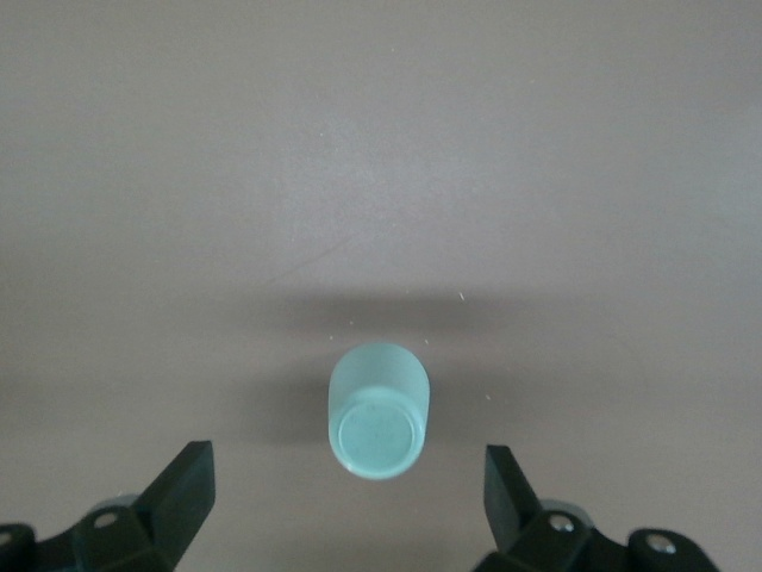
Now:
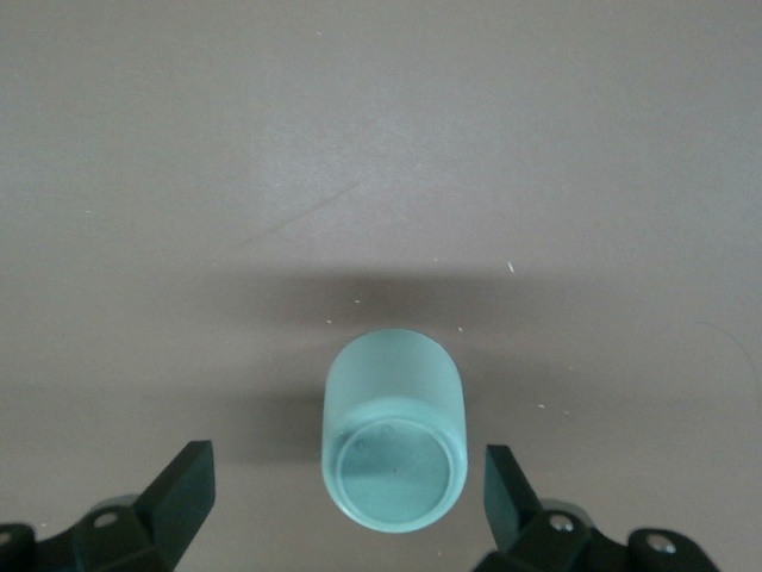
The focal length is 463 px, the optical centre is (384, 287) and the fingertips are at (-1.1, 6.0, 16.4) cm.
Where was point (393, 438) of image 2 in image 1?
[376, 414]
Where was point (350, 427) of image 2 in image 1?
[347, 406]
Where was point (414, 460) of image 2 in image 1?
[390, 429]
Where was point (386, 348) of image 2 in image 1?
[373, 355]
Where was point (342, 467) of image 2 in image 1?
[342, 433]
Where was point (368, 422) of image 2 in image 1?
[359, 403]
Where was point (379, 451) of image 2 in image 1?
[366, 422]
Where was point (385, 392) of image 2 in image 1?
[371, 384]
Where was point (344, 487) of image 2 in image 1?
[343, 446]
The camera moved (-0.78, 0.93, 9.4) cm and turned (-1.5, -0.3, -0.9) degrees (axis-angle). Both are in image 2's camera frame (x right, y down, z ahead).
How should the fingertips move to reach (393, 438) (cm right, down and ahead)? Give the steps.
Same point in image 1: (376, 414)
Lens distortion: small
Without the rotation = (376, 414) rotated by (1.5, 0.3, 0.9) degrees = (377, 401)
Disparity in y = 401 - 438 = -37 px
Pixels from centre = 401 - 287 = 114 px
Depth = (focal length × move down - pixels from centre × move ahead) / disparity = (463 × 0.93 - 114 × 9.4) / (-37) = (430.59 - 1071.6) / (-37) = -641.01 / (-37) = 17.3 cm
Right of the camera = (x - centre x) × depth / focal length = (393 - 384) × 17.3 / 463 = 0.3 cm
Down from the camera = (y - centre y) × depth / focal length = (438 - 287) × 17.3 / 463 = 5.6 cm
Offset = (right, down, depth) - fingertips = (0.3, 5.6, 17.3) - (-1.1, 6.0, 16.4) = (1.4, -0.4, 0.9) cm
If I closed now, would that point be between the fingertips? maybe
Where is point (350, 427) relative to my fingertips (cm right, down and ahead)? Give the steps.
Same point in image 1: (347, 406)
Lens distortion: small
Without the rotation = (347, 406) rotated by (1.5, 0.3, 0.9) degrees = (348, 393)
Disparity in y = 393 - 427 = -34 px
Pixels from centre = 393 - 287 = 106 px
Depth = (focal length × move down - pixels from centre × move ahead) / disparity = (463 × 0.93 - 106 × 9.4) / (-34) = (430.59 - 996.4) / (-34) = -565.81 / (-34) = 16.6 cm
Right of the camera = (x - centre x) × depth / focal length = (350 - 384) × 16.6 / 463 = -1.2 cm
Down from the camera = (y - centre y) × depth / focal length = (427 - 287) × 16.6 / 463 = 5.0 cm
Offset = (right, down, depth) - fingertips = (-1.2, 5.0, 16.6) - (-1.1, 6.0, 16.4) = (-0.1, -1.0, 0.2) cm
If I closed now, would that point be between the fingertips? yes
